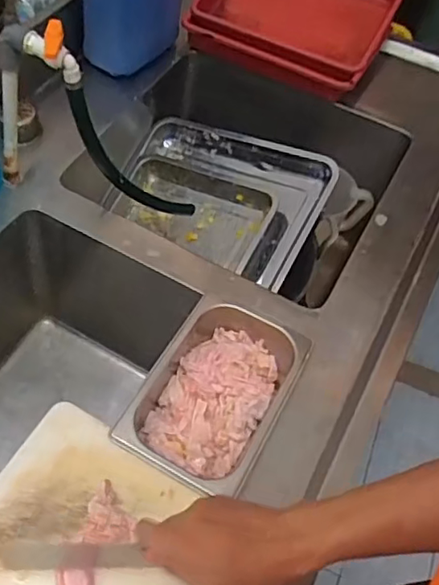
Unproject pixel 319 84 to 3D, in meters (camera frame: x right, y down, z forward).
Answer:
(0.167, -0.363, 1.054)

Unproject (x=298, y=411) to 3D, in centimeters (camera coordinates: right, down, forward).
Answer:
(9.3, 14.7, 71.6)

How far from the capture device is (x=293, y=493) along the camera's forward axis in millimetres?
646

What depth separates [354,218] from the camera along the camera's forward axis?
45.63 inches

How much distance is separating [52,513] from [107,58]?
794 mm

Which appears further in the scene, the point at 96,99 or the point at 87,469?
the point at 96,99

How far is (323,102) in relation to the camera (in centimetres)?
106.0

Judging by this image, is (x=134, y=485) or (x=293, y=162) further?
(x=293, y=162)

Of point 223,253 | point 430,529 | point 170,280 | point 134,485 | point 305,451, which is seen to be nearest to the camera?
point 430,529

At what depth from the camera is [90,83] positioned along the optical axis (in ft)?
3.431

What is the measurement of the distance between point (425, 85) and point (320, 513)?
967mm

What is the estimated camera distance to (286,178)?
1050mm

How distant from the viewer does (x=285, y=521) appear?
476 millimetres

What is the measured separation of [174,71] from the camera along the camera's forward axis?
44.03 inches

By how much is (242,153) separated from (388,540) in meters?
0.774

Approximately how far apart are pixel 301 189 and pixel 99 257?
0.394 m

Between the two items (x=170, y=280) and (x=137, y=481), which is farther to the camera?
(x=170, y=280)

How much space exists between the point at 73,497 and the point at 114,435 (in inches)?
3.27

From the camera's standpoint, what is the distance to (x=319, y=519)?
47.2cm

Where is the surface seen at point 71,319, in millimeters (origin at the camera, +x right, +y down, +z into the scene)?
(-276, 50, 1015)

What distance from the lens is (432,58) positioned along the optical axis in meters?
1.208

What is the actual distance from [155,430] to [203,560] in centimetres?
26.1

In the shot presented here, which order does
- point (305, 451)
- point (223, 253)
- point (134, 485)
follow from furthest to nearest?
point (223, 253) > point (305, 451) > point (134, 485)
